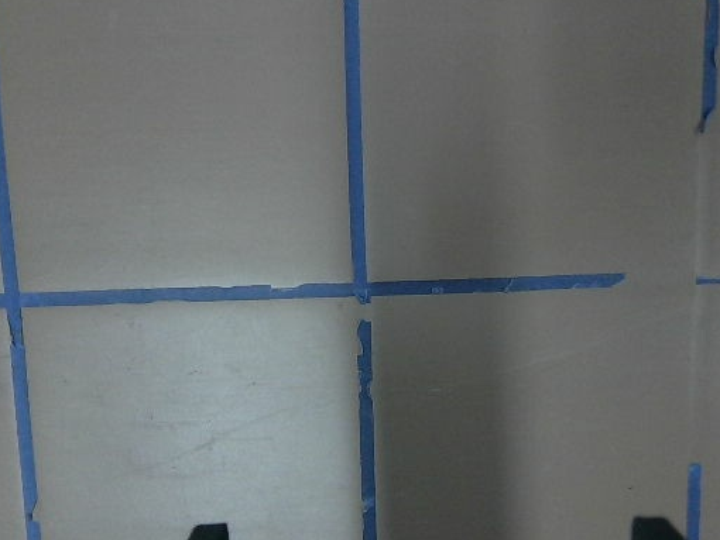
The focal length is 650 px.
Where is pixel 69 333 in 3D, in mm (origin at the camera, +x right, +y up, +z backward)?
(-201, -44, -458)

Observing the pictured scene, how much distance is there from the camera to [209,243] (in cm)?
45.4

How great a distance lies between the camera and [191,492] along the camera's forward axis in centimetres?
46.8

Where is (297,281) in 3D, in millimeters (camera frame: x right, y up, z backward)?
(-44, -8, -457)

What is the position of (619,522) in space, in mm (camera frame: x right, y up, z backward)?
(192, -188, -474)

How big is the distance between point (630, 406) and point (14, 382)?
43.8 centimetres

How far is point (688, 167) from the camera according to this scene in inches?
17.88

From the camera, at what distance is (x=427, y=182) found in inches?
17.83

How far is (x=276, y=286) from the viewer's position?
0.457 metres

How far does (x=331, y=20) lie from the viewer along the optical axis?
1.455ft

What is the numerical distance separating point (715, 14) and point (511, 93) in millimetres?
148

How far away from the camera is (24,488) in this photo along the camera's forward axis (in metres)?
0.465

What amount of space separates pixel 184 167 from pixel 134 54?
3.13 inches

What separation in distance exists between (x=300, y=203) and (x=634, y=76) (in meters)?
0.245

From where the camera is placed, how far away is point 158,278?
17.93 inches

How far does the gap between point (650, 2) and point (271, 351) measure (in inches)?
13.86

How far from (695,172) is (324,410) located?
31.0 cm

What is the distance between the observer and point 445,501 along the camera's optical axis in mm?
471
